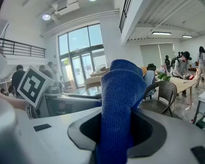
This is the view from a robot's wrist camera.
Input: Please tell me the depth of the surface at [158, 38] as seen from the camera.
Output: 3.23 m
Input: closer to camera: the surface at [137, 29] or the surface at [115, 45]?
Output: The surface at [137, 29]
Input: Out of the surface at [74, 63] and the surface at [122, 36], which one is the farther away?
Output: The surface at [74, 63]
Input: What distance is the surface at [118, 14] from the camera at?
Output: 3.30 m
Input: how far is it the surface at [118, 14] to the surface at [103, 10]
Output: 1.09 m
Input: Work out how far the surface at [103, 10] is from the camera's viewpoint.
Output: 2.99 m
